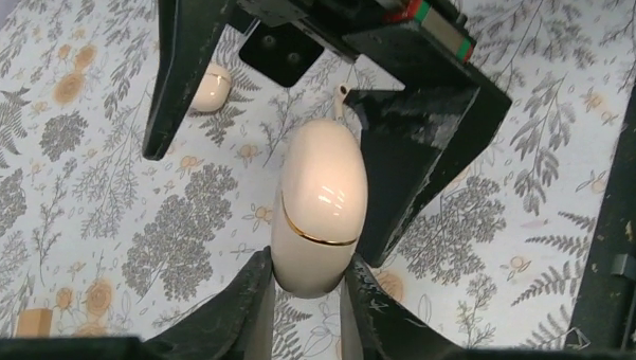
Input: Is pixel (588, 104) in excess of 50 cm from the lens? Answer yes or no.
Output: no
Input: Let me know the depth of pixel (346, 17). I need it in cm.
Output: The depth of pixel (346, 17) is 20.2 cm.
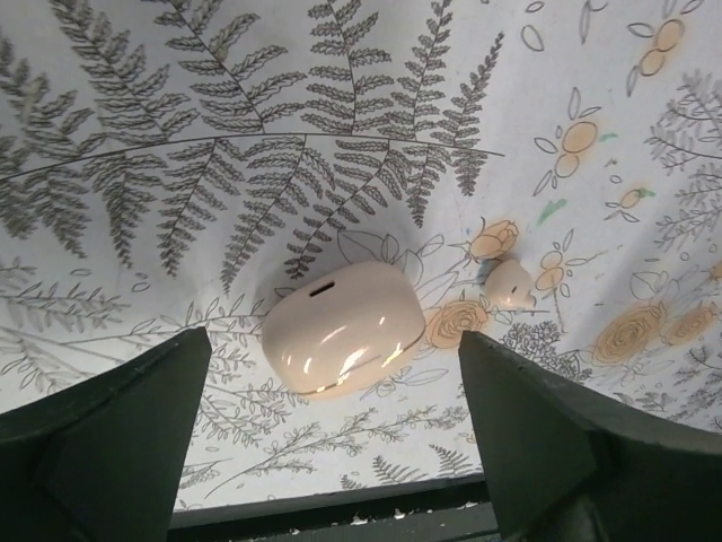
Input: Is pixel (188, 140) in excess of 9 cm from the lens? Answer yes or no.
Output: yes
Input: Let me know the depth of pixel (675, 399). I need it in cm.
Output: The depth of pixel (675, 399) is 30.8 cm.
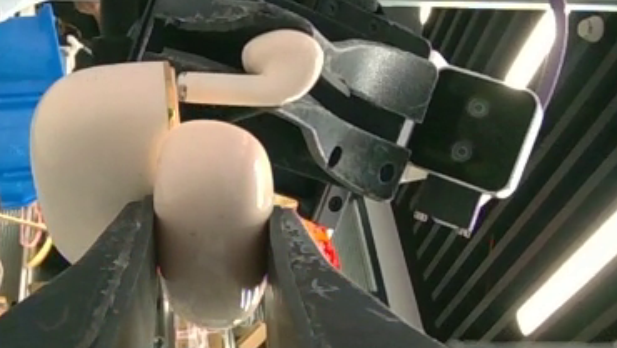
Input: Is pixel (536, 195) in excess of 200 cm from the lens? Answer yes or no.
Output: yes
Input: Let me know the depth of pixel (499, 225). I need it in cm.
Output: The depth of pixel (499, 225) is 406.9 cm.
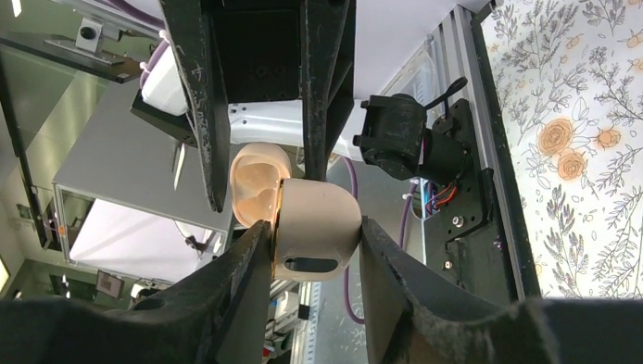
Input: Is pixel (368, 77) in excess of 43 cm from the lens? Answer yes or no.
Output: yes
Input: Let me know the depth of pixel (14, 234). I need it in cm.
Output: The depth of pixel (14, 234) is 453.9 cm.
